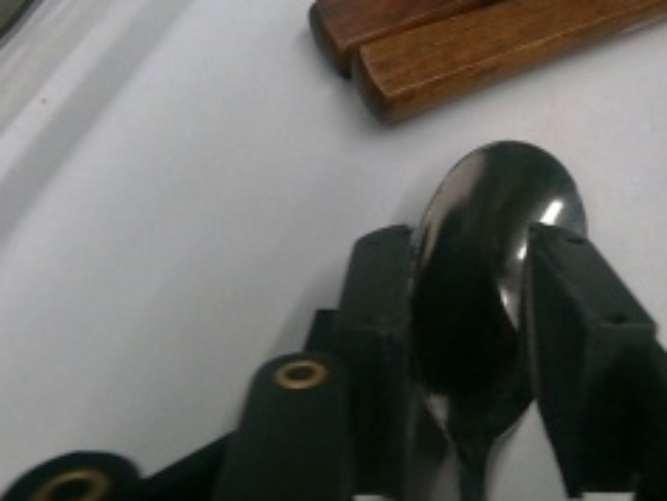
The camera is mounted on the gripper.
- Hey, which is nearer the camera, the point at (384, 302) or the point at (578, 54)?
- the point at (384, 302)
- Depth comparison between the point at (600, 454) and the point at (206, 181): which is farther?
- the point at (206, 181)
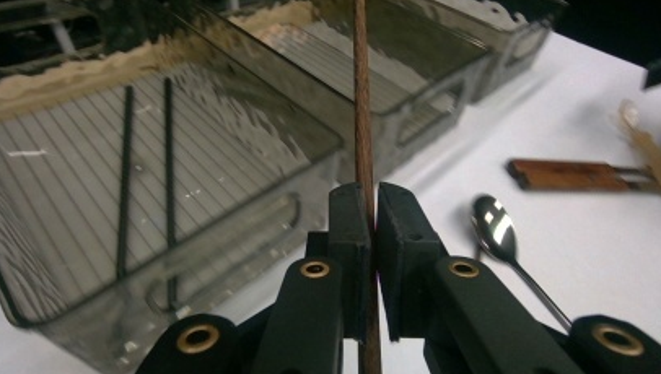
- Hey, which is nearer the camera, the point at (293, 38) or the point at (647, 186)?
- the point at (647, 186)
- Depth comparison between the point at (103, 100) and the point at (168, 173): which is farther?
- the point at (103, 100)
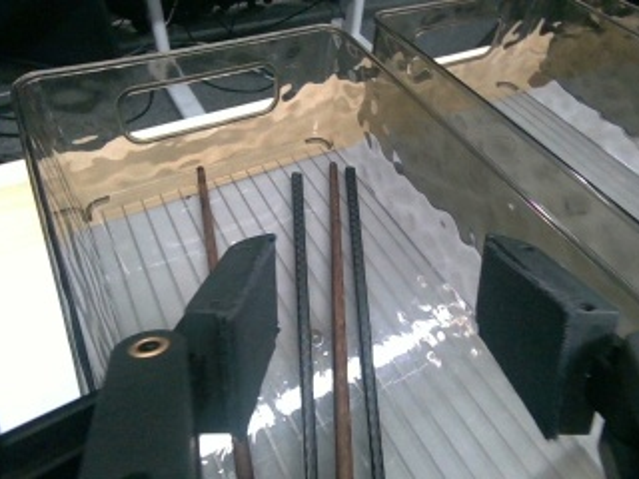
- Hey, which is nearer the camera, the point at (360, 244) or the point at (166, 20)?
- the point at (360, 244)
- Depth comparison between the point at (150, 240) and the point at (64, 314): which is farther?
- the point at (150, 240)
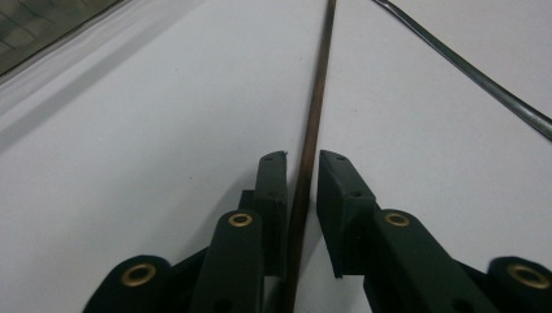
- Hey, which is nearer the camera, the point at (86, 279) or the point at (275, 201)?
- the point at (275, 201)
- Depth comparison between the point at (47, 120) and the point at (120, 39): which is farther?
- the point at (120, 39)
